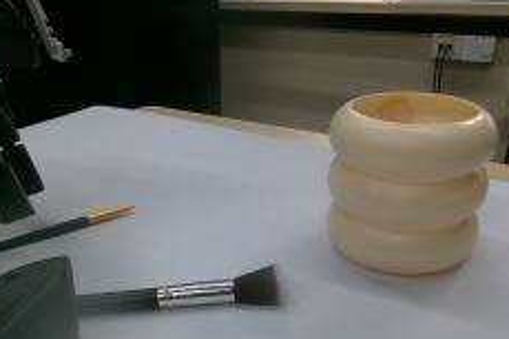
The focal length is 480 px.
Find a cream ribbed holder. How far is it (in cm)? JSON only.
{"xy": [412, 138], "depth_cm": 26.7}
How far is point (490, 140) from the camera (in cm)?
28.0
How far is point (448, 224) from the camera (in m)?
0.292
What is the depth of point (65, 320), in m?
0.080
